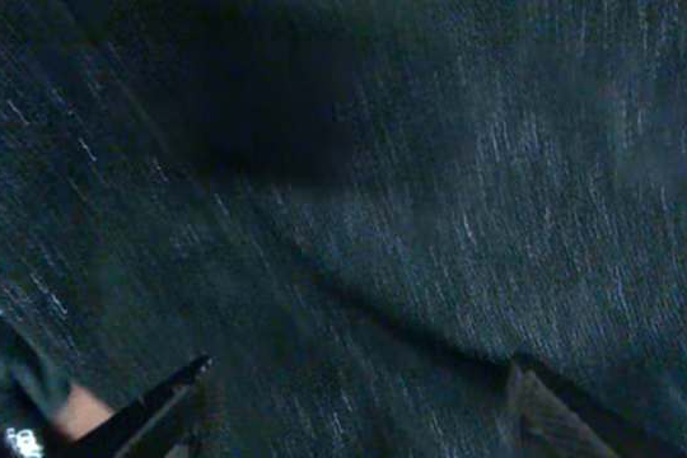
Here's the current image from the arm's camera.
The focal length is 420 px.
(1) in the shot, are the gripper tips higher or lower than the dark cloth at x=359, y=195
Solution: lower
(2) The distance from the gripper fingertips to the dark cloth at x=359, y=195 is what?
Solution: 13.3 cm
